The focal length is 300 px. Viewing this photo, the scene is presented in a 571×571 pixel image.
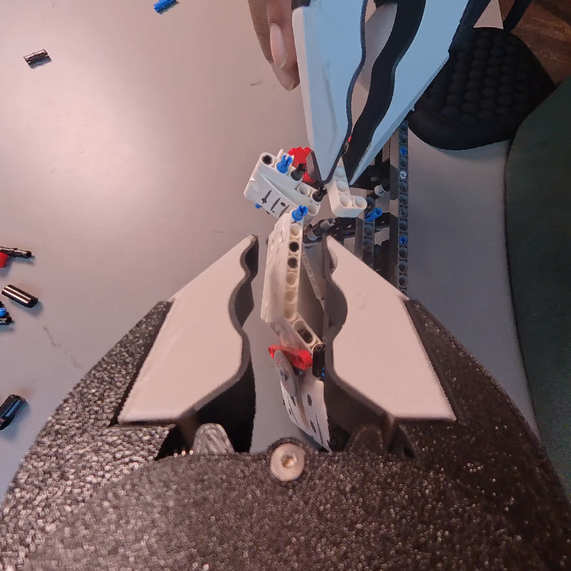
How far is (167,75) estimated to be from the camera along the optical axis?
240 mm

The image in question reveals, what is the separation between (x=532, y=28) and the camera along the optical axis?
1.540 m

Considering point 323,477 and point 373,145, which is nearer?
point 323,477

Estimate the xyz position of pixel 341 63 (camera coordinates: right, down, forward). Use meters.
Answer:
(0.021, -0.083, 0.107)

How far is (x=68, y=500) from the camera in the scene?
5.4 cm

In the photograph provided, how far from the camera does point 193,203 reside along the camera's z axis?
0.708ft

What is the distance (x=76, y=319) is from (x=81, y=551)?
0.558 ft

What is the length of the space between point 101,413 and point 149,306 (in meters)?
0.136

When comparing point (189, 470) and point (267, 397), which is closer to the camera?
point (189, 470)

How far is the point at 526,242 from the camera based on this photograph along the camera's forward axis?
0.734 feet

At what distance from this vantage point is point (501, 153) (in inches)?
10.87

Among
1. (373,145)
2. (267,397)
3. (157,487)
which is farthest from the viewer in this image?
(267,397)

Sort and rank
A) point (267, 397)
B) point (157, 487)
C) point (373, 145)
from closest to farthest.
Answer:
point (157, 487)
point (373, 145)
point (267, 397)

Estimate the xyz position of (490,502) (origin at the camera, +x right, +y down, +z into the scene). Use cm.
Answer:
(3.5, 3.6, 5.1)

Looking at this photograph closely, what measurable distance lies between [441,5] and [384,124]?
0.042 m

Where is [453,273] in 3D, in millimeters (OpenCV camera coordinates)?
(134, -11, 233)

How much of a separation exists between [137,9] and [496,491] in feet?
1.241

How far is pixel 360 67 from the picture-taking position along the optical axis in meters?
0.109

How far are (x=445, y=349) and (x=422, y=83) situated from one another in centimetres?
10.9

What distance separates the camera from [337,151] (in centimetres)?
12.8

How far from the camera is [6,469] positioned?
16.2cm

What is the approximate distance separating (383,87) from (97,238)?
0.188 meters

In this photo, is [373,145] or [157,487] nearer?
[157,487]
